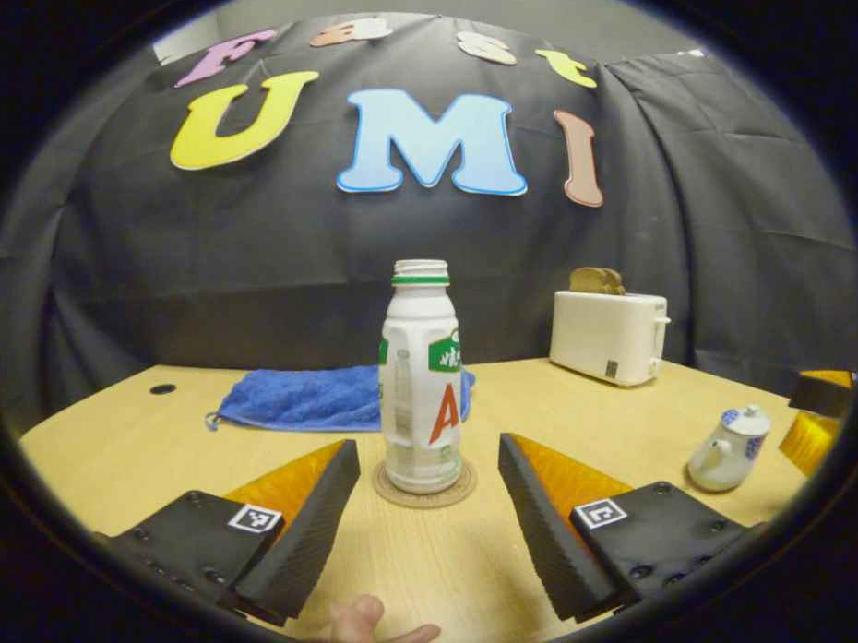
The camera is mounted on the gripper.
Planning a pinch grasp: is the bottle located at (418, 339) narrower than the 90 mm finger gap?
(A) Yes (B) No
(A)
Taking depth into account, what's the distance between the blue cloth located at (283, 399) and the round brown coaster located at (431, 501)?
(A) 786 mm (B) 234 mm (C) 429 mm
(B)
The blue cloth or the bottle located at (418, 339): which one is farther away from the camera?
(A) the bottle (B) the blue cloth
(B)
What's the depth to the round brown coaster?
(A) 25 mm (B) 100 mm (C) 50 mm (D) 200 mm
(D)
